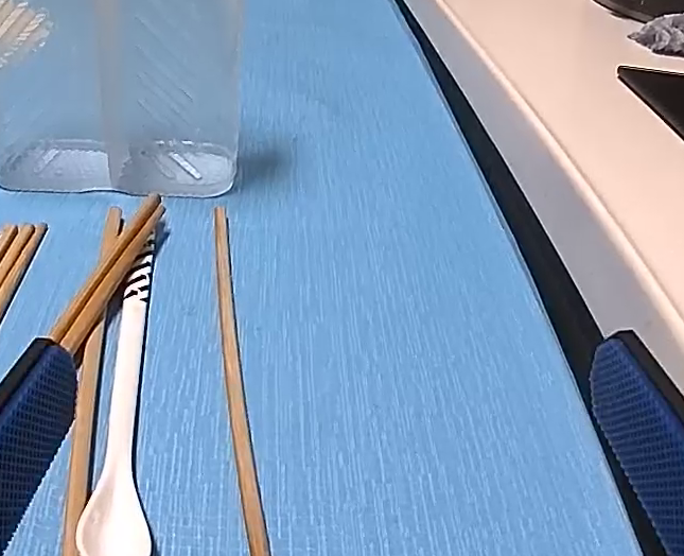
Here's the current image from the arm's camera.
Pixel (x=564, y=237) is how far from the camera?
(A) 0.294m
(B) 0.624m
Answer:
A
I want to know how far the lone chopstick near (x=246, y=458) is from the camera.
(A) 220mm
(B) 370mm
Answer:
A
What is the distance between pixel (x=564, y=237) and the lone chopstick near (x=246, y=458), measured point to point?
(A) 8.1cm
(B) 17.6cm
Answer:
B
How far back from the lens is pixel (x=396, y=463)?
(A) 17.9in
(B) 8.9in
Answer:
B
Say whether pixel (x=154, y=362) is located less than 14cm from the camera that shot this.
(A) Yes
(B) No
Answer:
B
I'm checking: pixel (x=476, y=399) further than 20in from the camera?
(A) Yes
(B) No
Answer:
B
